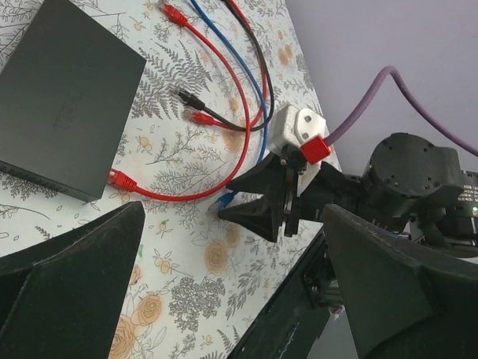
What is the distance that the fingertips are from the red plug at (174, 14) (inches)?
13.4 in in a straight line.

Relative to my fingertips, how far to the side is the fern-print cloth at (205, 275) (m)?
0.034 m to the left, approximately.

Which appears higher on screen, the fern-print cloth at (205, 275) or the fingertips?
The fingertips are higher in the image.

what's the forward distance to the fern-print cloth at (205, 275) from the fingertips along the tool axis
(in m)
Roughly 0.057 m.

